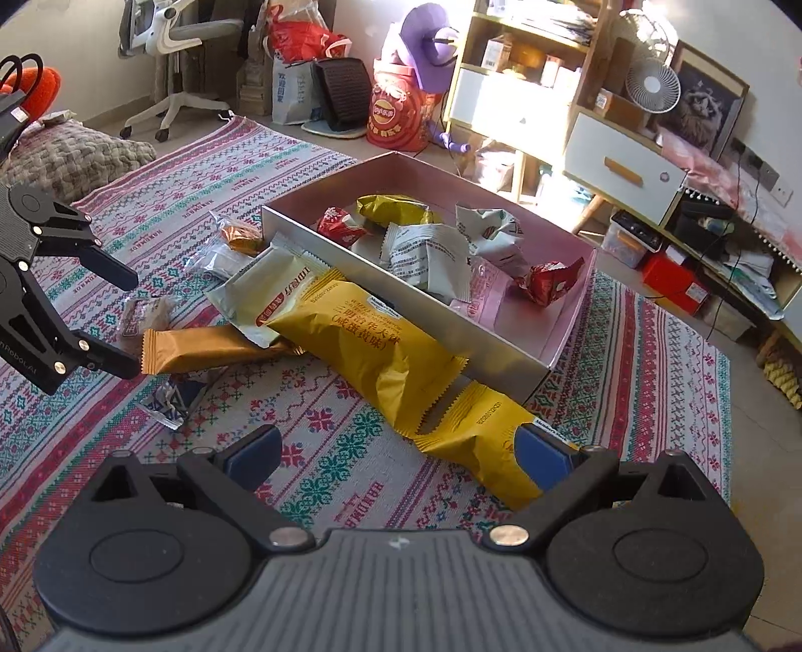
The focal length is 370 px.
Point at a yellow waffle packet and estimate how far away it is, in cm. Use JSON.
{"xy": [396, 365], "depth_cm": 20.6}
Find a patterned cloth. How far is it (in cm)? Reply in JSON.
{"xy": [636, 383], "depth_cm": 28.2}
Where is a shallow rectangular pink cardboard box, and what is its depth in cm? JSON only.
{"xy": [514, 356], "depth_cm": 22.0}
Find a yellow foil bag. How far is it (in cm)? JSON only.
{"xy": [474, 435], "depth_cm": 17.9}
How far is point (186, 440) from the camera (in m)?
0.187
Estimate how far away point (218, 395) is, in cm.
21.1
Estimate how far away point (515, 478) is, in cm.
17.0
